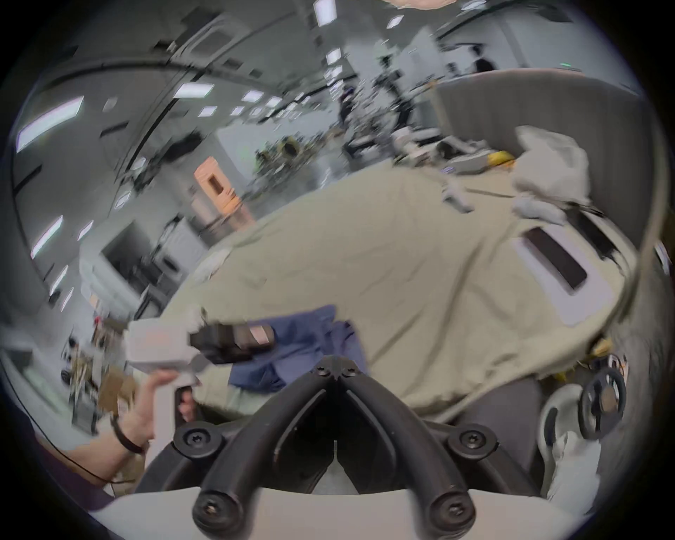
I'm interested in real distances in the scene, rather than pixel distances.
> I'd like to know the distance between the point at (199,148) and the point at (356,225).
824.9cm
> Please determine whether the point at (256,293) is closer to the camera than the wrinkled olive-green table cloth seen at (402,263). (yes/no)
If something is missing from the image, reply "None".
no
